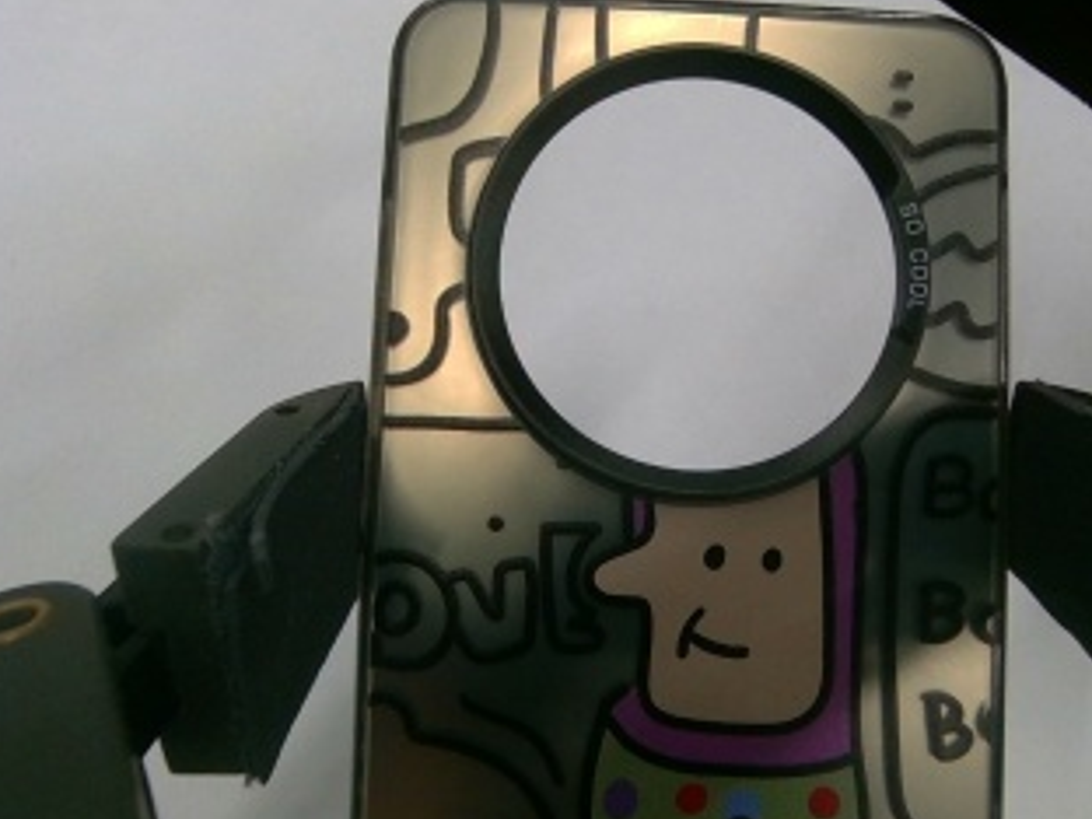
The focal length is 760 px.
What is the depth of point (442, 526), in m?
0.085
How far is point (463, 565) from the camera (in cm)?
8.5
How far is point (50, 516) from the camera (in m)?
0.149
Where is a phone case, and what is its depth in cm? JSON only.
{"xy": [684, 649], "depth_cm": 8.5}
